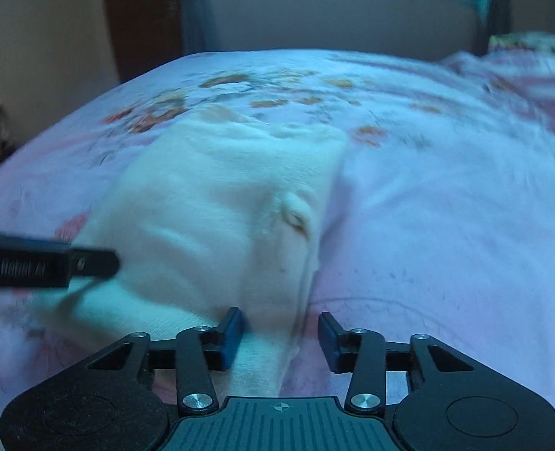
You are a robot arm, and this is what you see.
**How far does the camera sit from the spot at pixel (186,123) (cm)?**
28.2 cm

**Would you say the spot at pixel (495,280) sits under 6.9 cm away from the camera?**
nope

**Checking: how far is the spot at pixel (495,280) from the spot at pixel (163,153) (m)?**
0.284 m

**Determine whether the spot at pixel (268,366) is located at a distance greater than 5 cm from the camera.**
yep

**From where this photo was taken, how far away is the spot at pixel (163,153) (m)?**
0.238 m

